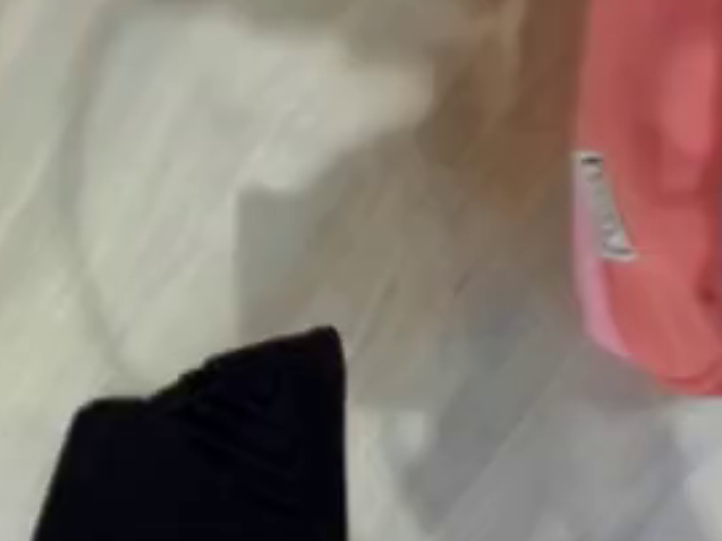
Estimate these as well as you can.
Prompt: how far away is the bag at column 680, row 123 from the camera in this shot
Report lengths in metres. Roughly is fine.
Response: 0.27 metres.

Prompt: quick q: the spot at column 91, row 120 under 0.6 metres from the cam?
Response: Yes.

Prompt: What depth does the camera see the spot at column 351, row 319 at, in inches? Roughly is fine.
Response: 14 inches.

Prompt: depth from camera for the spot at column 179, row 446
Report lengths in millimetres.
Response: 151 millimetres.

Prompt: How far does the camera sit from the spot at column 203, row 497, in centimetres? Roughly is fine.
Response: 14 centimetres.

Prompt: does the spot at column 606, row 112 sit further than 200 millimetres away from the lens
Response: Yes.

